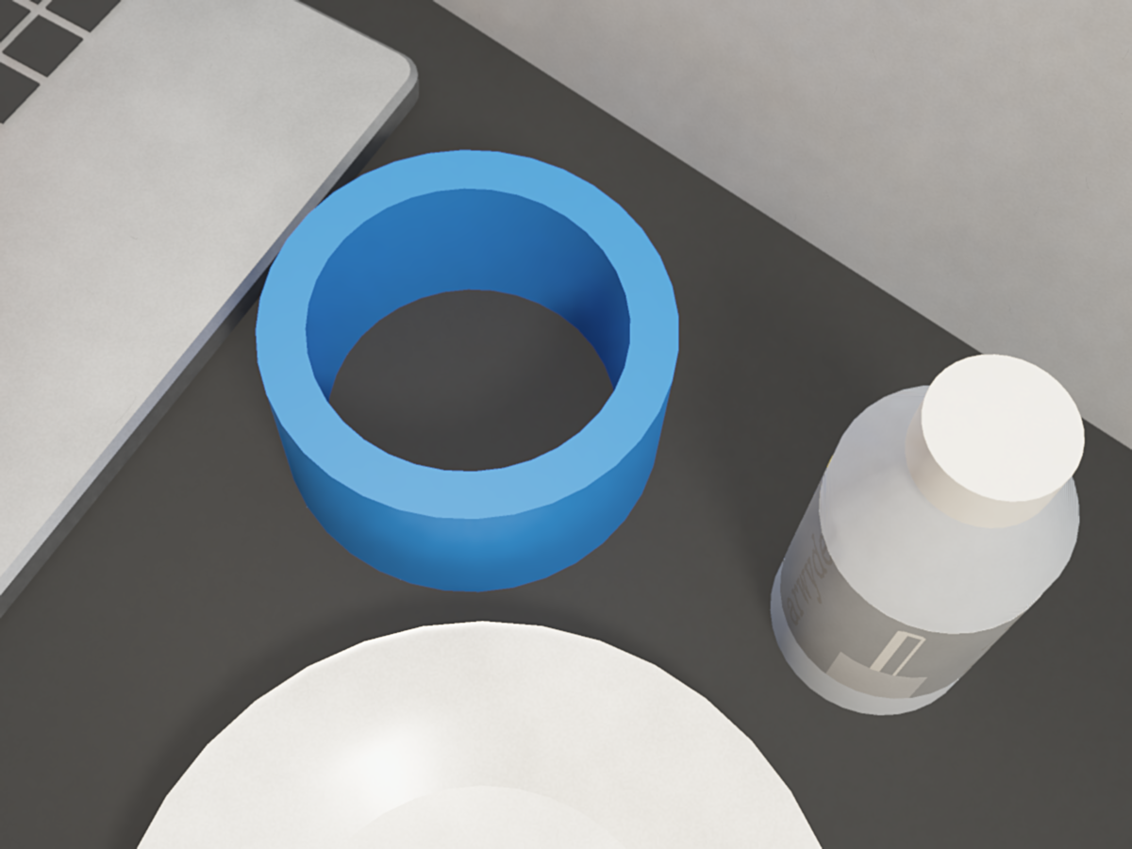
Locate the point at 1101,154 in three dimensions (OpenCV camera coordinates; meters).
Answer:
(0.116, -0.059, 0.326)

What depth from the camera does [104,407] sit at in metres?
0.377

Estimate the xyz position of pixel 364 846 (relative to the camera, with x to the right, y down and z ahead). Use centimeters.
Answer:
(-4.6, 9.6, 34.1)

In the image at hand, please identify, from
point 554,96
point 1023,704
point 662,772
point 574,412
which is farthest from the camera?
point 554,96

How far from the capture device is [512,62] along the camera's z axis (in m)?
0.445

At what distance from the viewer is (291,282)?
35.4 centimetres

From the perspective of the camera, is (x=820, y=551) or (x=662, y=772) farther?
(x=662, y=772)

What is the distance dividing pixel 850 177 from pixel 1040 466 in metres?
0.136

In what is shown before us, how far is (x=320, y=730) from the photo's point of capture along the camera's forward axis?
0.342m

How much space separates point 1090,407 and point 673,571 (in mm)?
120

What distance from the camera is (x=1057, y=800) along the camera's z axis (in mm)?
355

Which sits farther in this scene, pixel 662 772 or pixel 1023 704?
pixel 1023 704

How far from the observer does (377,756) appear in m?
0.344

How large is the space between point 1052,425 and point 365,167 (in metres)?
0.222

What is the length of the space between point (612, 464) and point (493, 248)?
0.083m

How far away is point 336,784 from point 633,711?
70 mm

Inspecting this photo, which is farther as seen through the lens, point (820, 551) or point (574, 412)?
point (574, 412)

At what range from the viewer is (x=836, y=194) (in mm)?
397

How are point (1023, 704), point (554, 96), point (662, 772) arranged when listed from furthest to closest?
point (554, 96) > point (1023, 704) > point (662, 772)

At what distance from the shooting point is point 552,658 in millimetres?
348

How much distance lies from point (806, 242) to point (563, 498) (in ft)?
0.427

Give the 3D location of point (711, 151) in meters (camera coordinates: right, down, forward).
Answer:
(0.041, -0.076, 0.419)

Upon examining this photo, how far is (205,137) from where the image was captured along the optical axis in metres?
0.414
